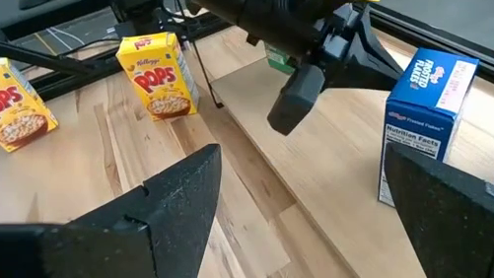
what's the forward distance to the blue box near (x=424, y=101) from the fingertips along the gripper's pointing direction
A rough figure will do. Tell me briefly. The blue box near (x=424, y=101): 100 mm.
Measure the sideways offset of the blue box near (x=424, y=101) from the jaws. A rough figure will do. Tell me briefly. About 83 mm to the right.
